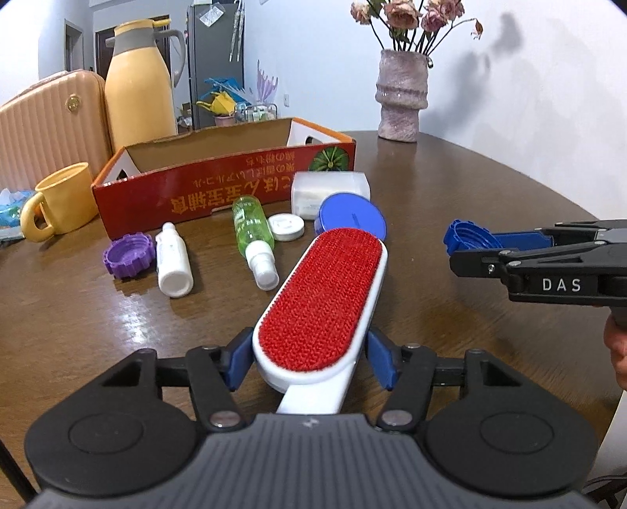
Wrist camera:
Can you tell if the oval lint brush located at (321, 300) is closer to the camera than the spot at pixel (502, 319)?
Yes.

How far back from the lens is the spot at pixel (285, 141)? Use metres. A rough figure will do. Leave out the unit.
0.54

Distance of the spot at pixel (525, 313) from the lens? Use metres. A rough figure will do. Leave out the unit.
0.21

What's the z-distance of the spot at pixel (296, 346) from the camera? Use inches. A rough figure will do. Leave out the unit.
5

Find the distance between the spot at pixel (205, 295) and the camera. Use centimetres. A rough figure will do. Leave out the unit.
22

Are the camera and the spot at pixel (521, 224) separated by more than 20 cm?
Yes.

